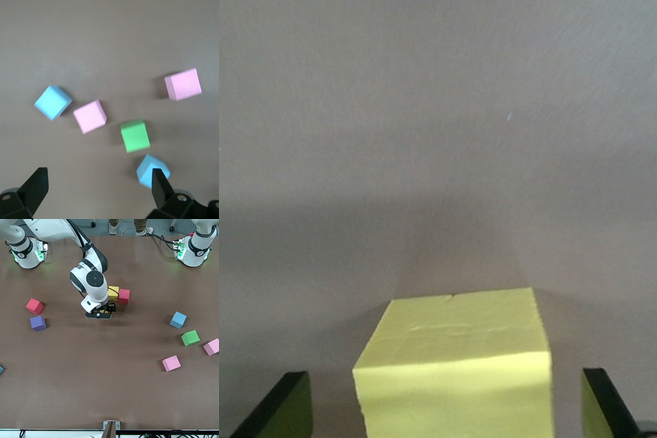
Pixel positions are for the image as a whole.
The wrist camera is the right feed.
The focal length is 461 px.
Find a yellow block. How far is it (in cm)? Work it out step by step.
Pixel: (456, 406)
Edge pixels: (359, 404), (552, 390)
Size in pixels = sqrt((552 - 359)**2 + (404 - 390)**2) = 194 px
True size ~ 5.6 cm
Depth = focal length * true size / size in pixels = 461 * 5.6 / 194 = 13.3 cm
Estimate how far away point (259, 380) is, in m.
0.207
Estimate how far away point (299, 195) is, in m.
0.193
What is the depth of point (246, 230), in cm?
19.6
